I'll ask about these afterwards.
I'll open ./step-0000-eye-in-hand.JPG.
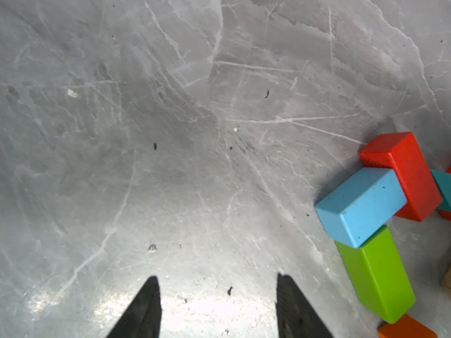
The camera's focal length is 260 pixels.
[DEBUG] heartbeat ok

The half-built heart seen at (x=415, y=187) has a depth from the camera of 19.3 cm.
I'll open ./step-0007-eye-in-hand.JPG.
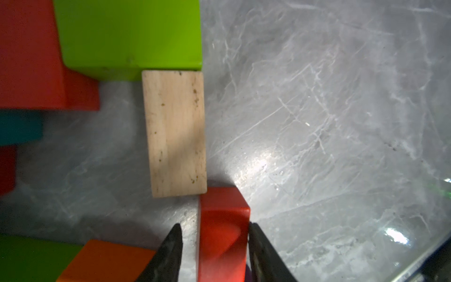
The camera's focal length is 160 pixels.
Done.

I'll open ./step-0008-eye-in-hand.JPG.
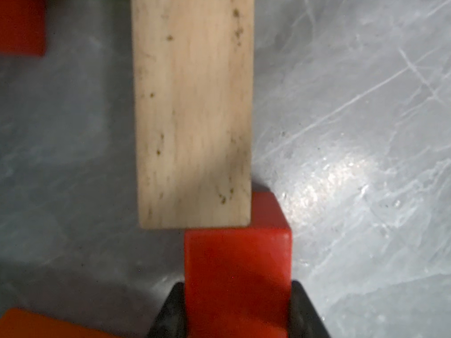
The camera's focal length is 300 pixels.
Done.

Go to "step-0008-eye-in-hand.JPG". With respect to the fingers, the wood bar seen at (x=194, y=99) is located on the left.
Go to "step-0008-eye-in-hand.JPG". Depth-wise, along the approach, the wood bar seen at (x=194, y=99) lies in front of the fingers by 0.6 cm.
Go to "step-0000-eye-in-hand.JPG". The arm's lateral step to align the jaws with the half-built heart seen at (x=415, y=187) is 14.3 cm right.
